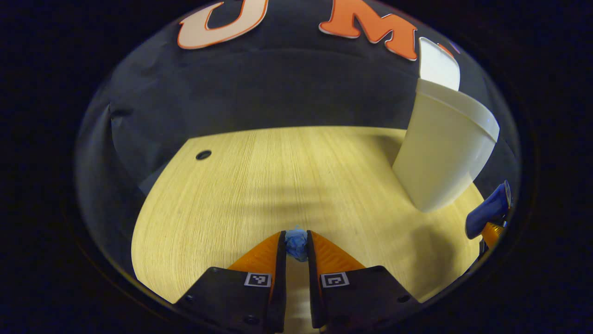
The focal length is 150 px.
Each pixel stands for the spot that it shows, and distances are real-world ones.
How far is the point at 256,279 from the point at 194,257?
0.559 ft

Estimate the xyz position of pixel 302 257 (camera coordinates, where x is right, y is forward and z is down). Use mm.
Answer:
(5, 97, 77)

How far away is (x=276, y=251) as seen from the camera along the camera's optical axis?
3.42 inches

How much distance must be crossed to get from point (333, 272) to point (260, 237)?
143 millimetres

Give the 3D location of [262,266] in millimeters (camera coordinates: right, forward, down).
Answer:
(-19, 67, 63)

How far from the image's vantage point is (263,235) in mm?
182

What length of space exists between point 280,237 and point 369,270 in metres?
0.08

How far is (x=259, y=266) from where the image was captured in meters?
0.07

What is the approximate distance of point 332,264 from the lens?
70 mm

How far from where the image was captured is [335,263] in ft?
0.23

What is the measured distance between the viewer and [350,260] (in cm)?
7.3

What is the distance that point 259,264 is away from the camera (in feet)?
0.23

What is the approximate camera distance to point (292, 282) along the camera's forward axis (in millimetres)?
126

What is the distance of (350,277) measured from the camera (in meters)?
0.05

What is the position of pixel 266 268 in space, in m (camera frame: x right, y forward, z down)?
(-0.017, 0.065, 0.063)
